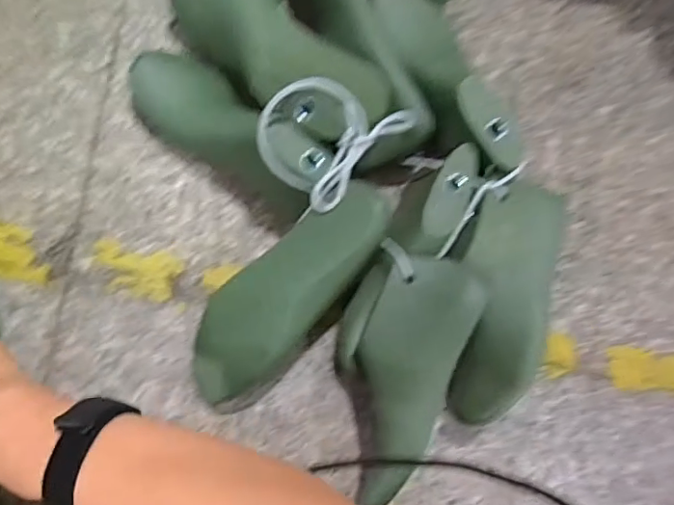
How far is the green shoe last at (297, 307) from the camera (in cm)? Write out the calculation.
Opposite edges: (384, 197), (195, 386)
True size ≈ 20.6 cm
Size in the image = √((384 − 195)² + (386 − 197)²) = 267 px
Focal length ≈ 550 px
Depth = focal length × true size / size in the image = 550 × 20.6 / 267 = 42.4 cm
